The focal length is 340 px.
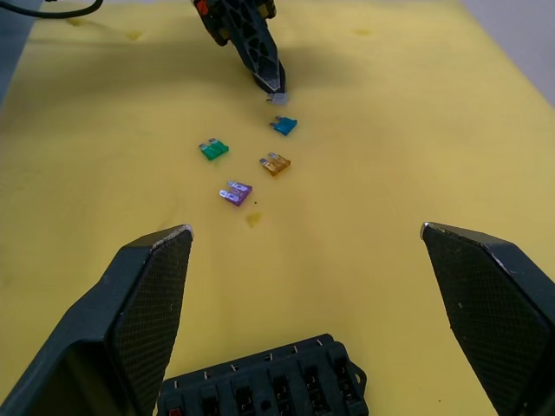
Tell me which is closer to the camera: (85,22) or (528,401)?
(528,401)

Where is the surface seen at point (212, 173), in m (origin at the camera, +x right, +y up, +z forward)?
(-0.050, 0.026, 0.264)

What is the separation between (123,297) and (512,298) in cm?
7.3

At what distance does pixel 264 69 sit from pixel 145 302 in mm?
283

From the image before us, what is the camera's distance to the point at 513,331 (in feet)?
0.212

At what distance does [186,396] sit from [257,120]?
0.732ft

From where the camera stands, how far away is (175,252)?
0.289ft

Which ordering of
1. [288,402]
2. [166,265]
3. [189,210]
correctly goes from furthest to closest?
[189,210] > [288,402] > [166,265]

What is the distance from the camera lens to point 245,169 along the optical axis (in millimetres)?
270

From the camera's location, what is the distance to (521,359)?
0.206 ft

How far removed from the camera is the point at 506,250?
0.236ft

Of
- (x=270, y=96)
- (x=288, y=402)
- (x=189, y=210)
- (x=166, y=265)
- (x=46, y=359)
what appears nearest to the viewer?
(x=46, y=359)

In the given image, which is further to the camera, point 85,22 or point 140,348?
point 85,22

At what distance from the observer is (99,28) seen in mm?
363

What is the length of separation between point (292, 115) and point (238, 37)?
0.275ft

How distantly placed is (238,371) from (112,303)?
0.414 feet

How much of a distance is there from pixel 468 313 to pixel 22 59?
1.369ft

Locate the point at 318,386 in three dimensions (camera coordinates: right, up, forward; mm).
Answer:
(20, -87, 164)

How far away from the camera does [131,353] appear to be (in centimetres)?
6.2

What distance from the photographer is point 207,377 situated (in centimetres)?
17.1

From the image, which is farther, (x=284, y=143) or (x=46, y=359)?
(x=284, y=143)

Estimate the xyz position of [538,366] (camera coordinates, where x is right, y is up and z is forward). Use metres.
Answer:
(0.047, -0.028, 0.060)

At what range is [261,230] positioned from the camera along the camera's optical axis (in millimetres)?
240
